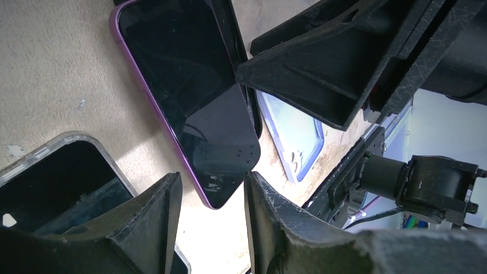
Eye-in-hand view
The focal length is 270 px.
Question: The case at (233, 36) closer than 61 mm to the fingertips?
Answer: No

